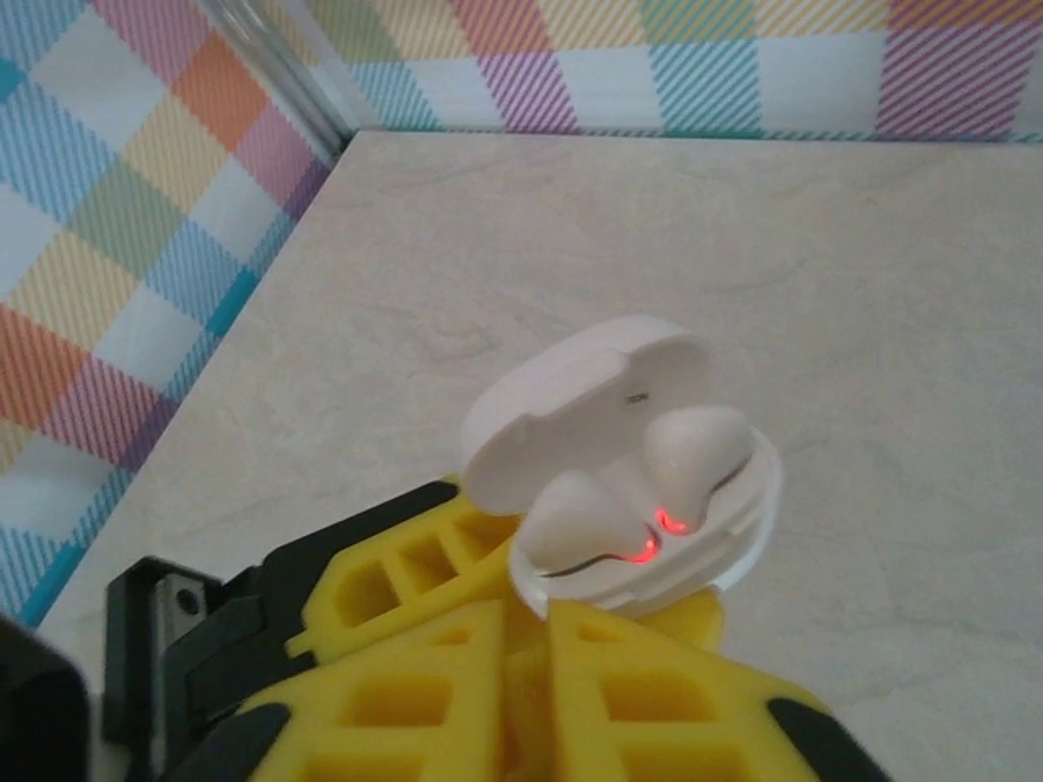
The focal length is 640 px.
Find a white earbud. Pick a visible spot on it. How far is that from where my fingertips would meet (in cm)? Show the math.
Where the fingertips would meet: pixel (524, 634), depth ≈ 9.3 cm
White earbud: pixel (696, 447), depth ≈ 9.3 cm
Ahead = object depth - fingertip depth = 9.3 - 9.3 = 0.0 cm
Right of the fingertips ≈ 2.5 cm
Down from the fingertips ≈ -2.7 cm
Total distance = √(ahead² + right² + down²) = √(0.0² + 2.5² + (-2.7)²) = 3.7 cm
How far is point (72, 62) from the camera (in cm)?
56.3
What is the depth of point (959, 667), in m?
0.327
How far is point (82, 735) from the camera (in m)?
0.082
